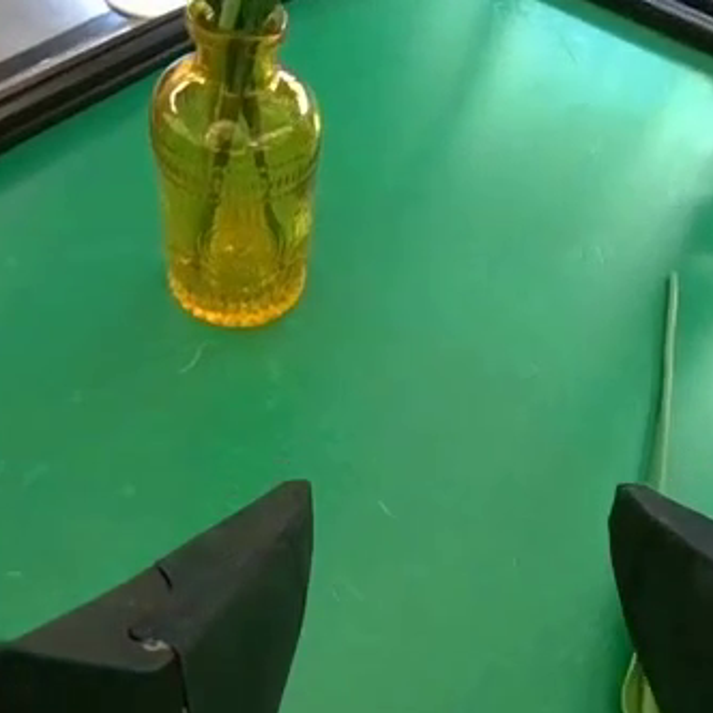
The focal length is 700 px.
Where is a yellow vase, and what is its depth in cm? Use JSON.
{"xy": [239, 194], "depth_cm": 26.2}
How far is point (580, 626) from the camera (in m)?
0.264
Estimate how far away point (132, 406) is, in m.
0.288
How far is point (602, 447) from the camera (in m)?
0.314
